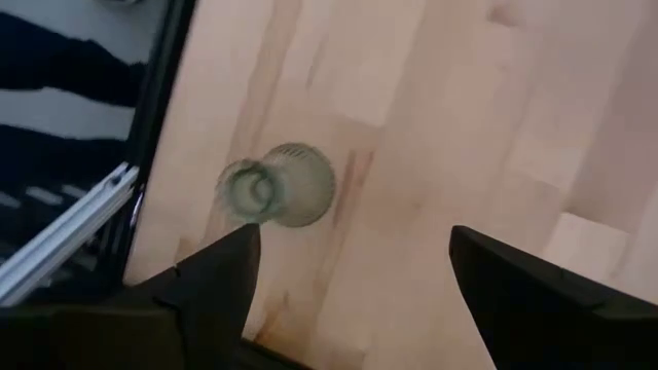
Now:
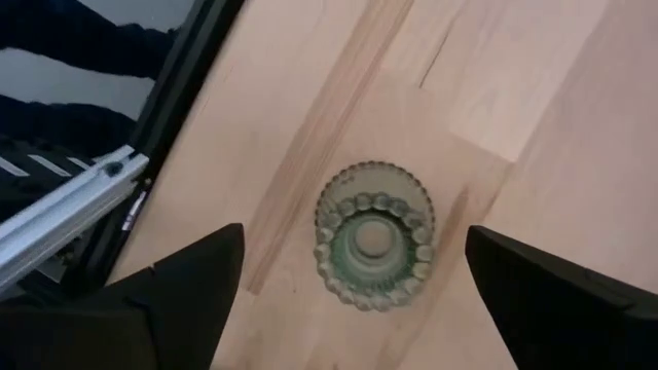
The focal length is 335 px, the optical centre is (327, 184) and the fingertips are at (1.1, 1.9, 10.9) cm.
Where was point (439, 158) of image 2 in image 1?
[330, 133]
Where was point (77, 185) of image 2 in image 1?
[89, 198]
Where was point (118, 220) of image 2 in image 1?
[126, 217]
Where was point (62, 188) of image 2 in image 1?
[77, 203]
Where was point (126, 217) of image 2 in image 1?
[130, 215]
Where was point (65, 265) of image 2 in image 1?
[95, 256]
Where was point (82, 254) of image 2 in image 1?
[106, 245]
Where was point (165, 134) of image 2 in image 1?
[148, 148]
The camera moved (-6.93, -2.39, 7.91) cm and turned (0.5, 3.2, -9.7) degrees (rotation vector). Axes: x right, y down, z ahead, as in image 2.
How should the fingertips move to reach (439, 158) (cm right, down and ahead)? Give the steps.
Match in image 1: (330, 133)
Lens distortion: small
With the camera's turn undone = (330, 133) rotated by (-0.5, -3.2, 9.7) degrees = (320, 136)
Disparity in x = 320 - 439 = -119 px
Pixels from centre = 320 - 327 = -7 px
Depth = (focal length * move right - pixels from centre * move ahead) / disparity = (335 * (-6.93) - (-7) * 7.91) / (-119) = (-2321.55 - (-55.37)) / (-119) = -2266.18 / (-119) = 19.0 cm
Right of the camera = (x - centre x) * depth / focal length = (439 - 327) * 19.0 / 335 = 6.4 cm
Down from the camera = (y - centre y) * depth / focal length = (158 - 184) * 19.0 / 335 = -1.5 cm
From the fingertips = (right, down, depth) - fingertips = (6.4, -1.5, 19.0) - (1.1, 1.9, 10.9) = (5.3, -3.4, 8.1) cm
Would closing now pinch that exact spot? no
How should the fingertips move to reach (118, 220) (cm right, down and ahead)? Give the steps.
Match in image 1: (126, 217)
Lens distortion: small
With the camera's turn undone = (126, 217) rotated by (-0.5, -3.2, 9.7) degrees = (97, 184)
Disparity in y = 184 - 220 = -36 px
Pixels from centre = 184 - 184 = 0 px
Depth = (focal length * move down - pixels from centre * move ahead) / disparity = (335 * (-2.39) - 0 * 7.91) / (-36) = (-800.65 - 0) / (-36) = -800.65 / (-36) = 22.2 cm
Right of the camera ≈ -14.0 cm
Down from the camera ≈ 2.4 cm
From the fingertips = (right, down, depth) - fingertips = (-14.0, 2.4, 22.2) - (1.1, 1.9, 10.9) = (-15.1, 0.5, 11.3) cm
Would closing now pinch that exact spot? no
